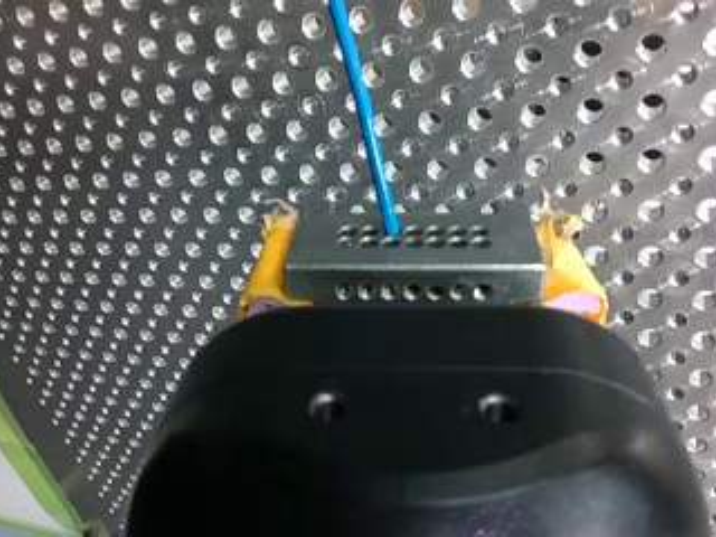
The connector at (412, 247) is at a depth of 0.12 m.
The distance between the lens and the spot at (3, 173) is 0.37 m.
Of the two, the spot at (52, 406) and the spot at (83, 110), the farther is the spot at (52, 406).
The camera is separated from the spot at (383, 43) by 0.25 m.
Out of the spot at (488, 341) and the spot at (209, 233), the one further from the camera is the spot at (209, 233).
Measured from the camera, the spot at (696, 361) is 0.27 m away.
